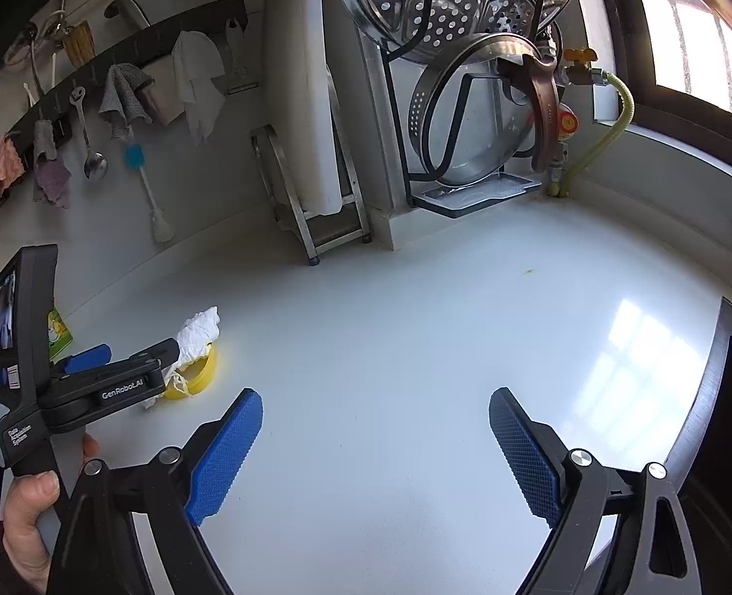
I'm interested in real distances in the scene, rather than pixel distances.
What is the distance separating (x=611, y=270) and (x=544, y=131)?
0.16 meters

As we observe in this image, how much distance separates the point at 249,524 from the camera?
0.13 m

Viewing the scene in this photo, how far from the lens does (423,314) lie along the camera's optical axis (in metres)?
0.25

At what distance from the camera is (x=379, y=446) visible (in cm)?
16.4

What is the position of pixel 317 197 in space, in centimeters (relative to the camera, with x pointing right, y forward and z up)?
(-4.2, 25.2, 8.7)

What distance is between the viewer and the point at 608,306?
207 millimetres

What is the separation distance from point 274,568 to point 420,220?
34.4cm

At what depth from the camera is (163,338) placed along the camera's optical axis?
0.30 m

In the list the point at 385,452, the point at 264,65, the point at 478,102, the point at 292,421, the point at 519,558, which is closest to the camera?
the point at 519,558

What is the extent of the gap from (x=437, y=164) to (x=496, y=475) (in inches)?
10.24

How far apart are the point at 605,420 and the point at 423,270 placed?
214mm

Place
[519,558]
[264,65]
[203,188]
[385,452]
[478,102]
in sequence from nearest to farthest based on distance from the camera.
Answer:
[519,558]
[385,452]
[478,102]
[264,65]
[203,188]

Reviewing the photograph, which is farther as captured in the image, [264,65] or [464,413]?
[264,65]

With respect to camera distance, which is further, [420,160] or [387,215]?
[387,215]

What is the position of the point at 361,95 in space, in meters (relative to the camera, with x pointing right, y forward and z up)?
(-0.006, 0.260, 0.205)

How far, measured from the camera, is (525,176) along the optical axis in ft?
1.16

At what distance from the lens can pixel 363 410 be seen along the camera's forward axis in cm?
18.7

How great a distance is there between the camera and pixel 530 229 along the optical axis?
329 mm

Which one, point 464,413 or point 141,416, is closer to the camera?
point 464,413

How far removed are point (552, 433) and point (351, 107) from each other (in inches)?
12.87

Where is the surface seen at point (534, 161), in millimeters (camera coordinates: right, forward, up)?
(154, 231, 129)

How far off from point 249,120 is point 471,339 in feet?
1.52

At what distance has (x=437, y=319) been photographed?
9.48 inches
